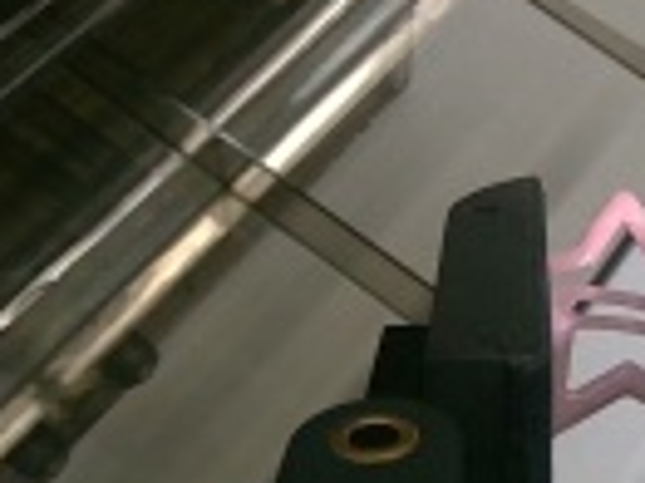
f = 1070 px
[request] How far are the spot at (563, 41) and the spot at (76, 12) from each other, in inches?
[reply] 6.6
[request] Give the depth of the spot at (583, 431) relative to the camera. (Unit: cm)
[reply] 24.8
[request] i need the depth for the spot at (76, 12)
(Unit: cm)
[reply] 17.4
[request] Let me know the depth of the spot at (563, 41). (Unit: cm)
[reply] 30.1
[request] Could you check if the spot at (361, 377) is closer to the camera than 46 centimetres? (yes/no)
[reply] Yes.
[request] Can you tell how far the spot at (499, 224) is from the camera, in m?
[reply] 0.098
